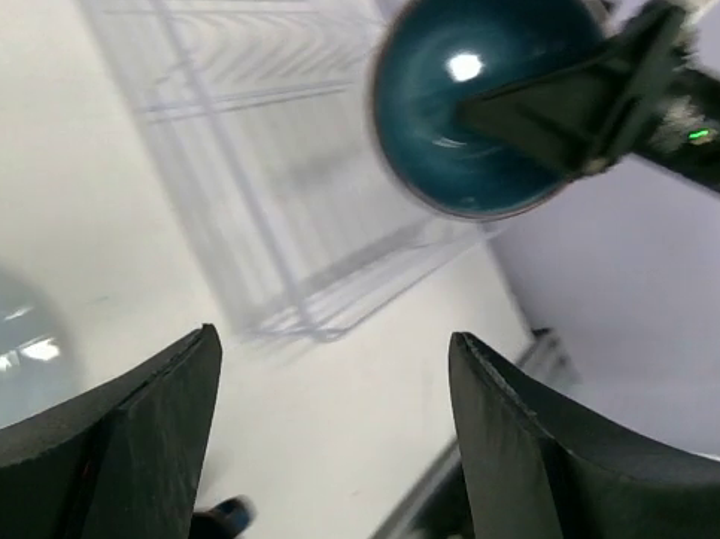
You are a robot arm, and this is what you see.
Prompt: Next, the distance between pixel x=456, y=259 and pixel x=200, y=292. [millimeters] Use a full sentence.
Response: Between pixel x=456, y=259 and pixel x=200, y=292, the distance is 365 mm.

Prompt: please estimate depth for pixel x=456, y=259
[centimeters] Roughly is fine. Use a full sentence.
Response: From where the picture was taken, pixel x=456, y=259 is about 73 cm away.

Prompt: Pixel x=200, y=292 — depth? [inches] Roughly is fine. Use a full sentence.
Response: The depth of pixel x=200, y=292 is 18 in.

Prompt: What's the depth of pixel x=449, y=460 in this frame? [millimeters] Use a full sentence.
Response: Pixel x=449, y=460 is at a depth of 605 mm.

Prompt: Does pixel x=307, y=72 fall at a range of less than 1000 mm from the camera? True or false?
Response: true

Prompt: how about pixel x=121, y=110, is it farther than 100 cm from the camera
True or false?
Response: false

